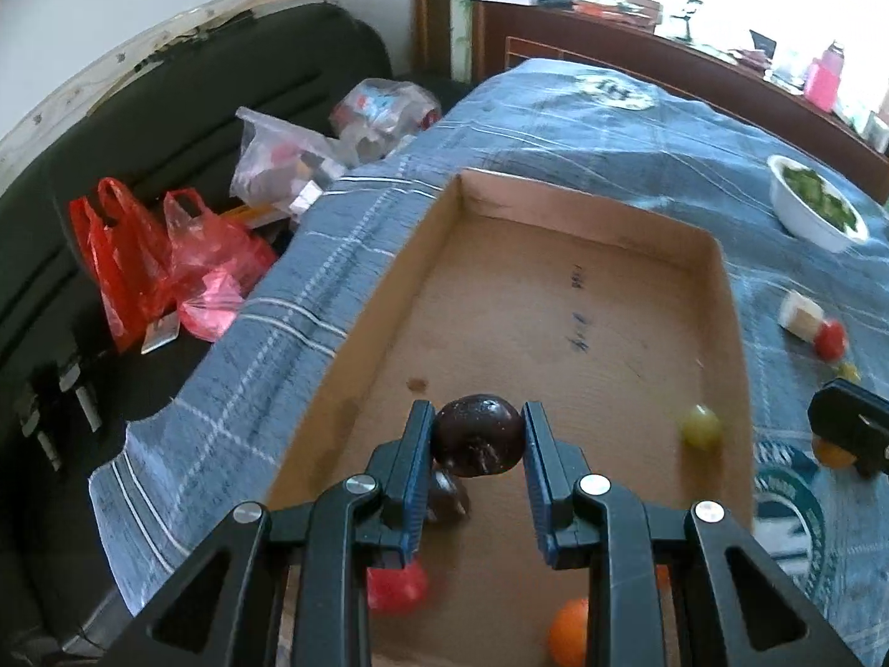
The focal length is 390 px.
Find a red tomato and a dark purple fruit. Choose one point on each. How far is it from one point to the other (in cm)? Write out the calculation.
Red tomato: pixel (393, 590), depth ≈ 11.6 cm
Dark purple fruit: pixel (476, 437), depth ≈ 10.4 cm
Offset across the image ≈ 7.6 cm
Depth offset = 11.6 − 10.4 = 1.2 cm
Straight-line distance = √(offset across the image² + depth offset²) = √(7.6² + 1.2²) = 7.7 cm
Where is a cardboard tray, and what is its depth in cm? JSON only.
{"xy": [587, 305], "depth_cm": 23.6}
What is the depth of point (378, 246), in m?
0.257
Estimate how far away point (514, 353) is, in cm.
21.3
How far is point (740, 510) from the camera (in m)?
0.132
